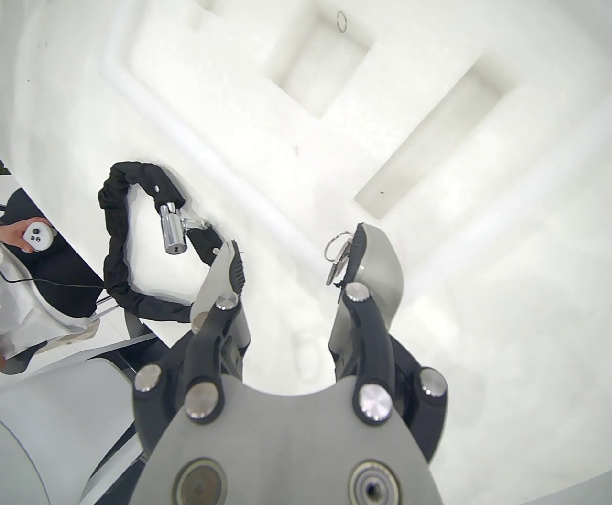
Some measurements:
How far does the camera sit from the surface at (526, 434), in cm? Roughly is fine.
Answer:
17 cm
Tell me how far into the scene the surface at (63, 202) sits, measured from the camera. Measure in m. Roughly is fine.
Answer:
0.32 m
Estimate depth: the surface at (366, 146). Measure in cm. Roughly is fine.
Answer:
13 cm
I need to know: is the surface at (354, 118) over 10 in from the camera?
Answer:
no
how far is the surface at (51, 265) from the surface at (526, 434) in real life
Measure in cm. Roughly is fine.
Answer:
95 cm
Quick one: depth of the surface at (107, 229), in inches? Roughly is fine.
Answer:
11 in
